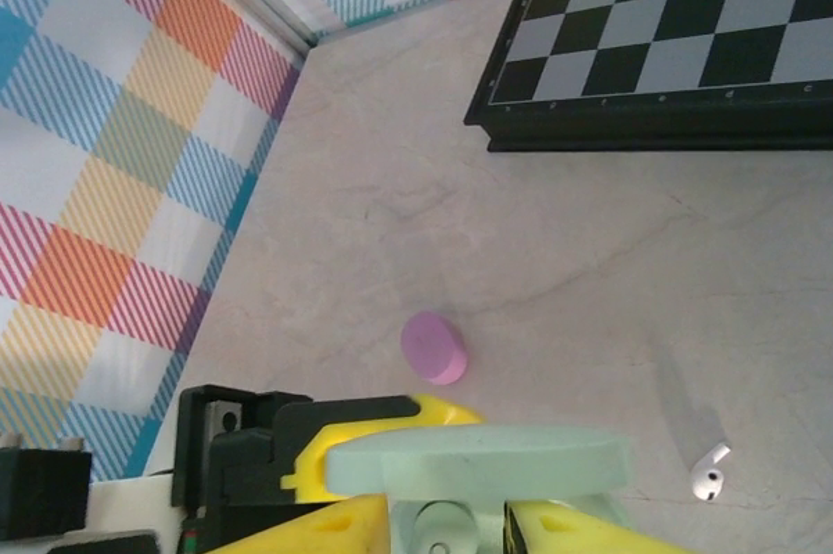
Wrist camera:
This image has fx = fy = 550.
Q1. To move the white earbud at (707,478) away from the middle of the image, do I slide it right or left?
A1. right

Q2. If a scanner read the photo column by column starting from the left, which would it reach first: the pink disc or the white earbud at (707,478)?
A2. the pink disc

Q3. Compared with the white earbud at (707,478), does the pink disc have more room between it and the photo's bottom edge?
A3. yes

